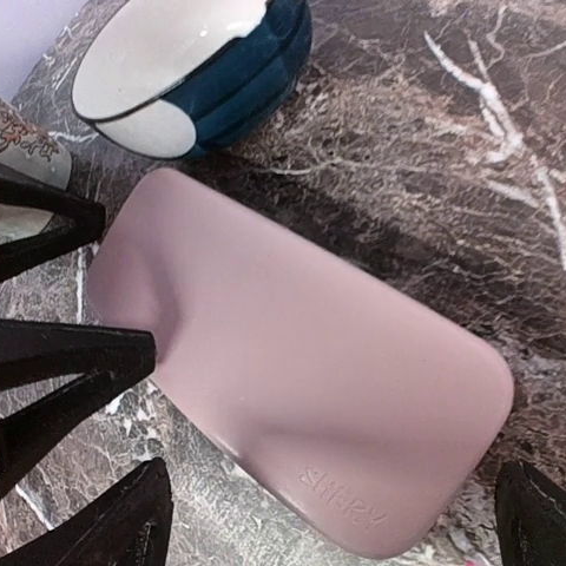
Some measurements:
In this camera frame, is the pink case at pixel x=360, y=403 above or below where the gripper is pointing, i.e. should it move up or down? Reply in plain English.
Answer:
Up, toward the pink case at pixel x=360, y=403.
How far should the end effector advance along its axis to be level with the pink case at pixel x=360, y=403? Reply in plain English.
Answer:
17 mm.
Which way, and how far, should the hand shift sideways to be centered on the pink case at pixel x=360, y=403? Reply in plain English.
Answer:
Roughly 7 mm to the right for the pink case at pixel x=360, y=403.
